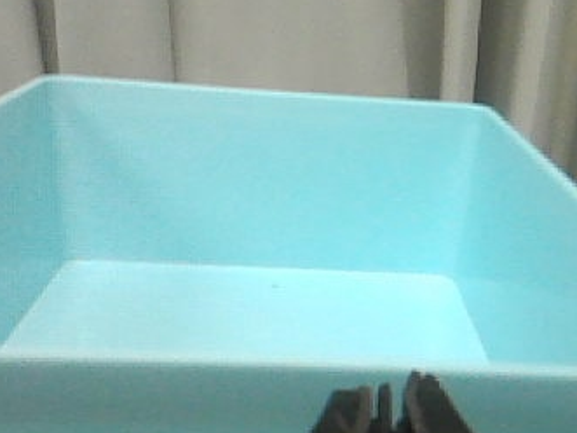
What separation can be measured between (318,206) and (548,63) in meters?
0.30

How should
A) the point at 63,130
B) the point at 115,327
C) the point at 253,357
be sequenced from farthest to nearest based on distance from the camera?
the point at 63,130 → the point at 115,327 → the point at 253,357

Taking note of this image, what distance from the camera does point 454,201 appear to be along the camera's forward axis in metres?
0.48

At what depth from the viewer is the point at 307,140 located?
47.1 centimetres

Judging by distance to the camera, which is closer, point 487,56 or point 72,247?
point 72,247

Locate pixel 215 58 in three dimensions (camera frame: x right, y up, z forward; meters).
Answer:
(-0.056, 0.122, 0.679)

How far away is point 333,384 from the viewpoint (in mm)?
172

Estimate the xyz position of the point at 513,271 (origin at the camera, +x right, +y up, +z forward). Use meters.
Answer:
(0.099, -0.024, 0.367)

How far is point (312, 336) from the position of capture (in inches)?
16.27

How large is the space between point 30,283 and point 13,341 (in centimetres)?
4.0

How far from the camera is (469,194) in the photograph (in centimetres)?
46.8

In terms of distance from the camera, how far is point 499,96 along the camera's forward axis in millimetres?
710

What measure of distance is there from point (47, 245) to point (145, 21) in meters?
0.25

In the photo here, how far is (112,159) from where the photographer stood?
47.7cm

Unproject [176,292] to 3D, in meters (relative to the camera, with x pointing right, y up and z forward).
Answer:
(-0.058, -0.040, 0.458)

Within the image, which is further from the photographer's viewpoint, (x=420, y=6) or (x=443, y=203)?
(x=420, y=6)

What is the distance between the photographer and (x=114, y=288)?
1.511 ft

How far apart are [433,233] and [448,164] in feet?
0.13

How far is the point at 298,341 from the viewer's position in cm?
40.7

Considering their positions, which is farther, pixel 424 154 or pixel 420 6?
pixel 420 6

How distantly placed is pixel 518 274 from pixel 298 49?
35.7 cm

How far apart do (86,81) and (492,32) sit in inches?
14.34

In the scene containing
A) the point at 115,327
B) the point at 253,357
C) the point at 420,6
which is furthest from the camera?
the point at 420,6
